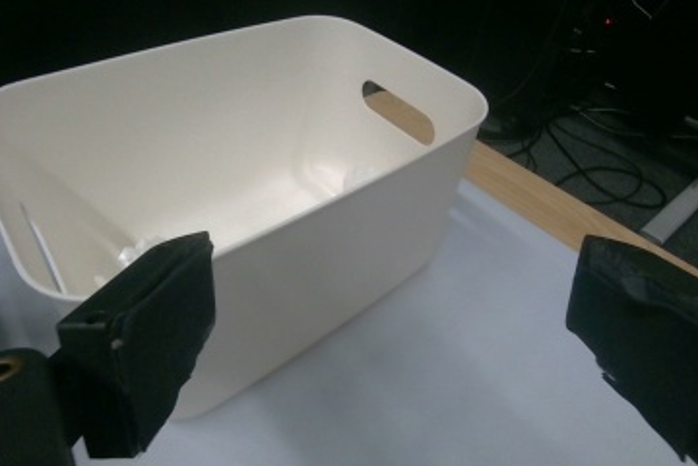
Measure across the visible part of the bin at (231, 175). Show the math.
Real span ~ 22.5 cm
Opposite edges: (196, 40), (308, 346)
Span in pixels = sqrt((308 - 196)**2 + (346 - 40)**2) = 326 px
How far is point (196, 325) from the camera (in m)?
0.081
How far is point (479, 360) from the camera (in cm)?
30.0
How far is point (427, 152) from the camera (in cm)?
21.8
